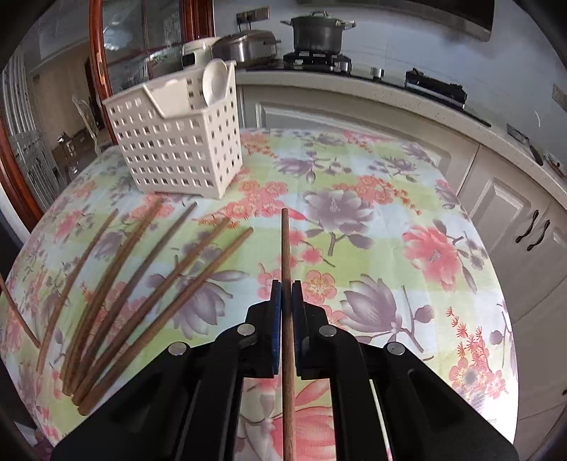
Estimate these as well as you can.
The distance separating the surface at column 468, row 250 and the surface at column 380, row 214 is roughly 12.2 cm.
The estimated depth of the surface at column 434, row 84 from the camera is 44.7 cm.
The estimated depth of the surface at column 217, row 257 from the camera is 18.8 cm.
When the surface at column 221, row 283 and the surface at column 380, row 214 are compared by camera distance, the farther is the surface at column 380, row 214.
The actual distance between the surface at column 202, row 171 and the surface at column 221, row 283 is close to 12.3 cm.
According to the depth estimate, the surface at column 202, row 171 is 21.8 cm from the camera.
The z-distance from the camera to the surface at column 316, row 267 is 18.3 cm.
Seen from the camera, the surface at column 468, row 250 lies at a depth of 18.9 cm.
